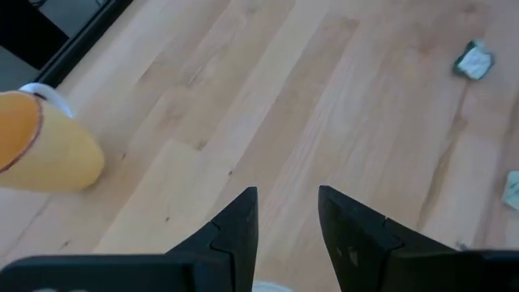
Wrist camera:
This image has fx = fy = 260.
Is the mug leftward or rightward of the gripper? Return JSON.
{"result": "left"}
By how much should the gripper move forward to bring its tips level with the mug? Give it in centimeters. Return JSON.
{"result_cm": 12.3}
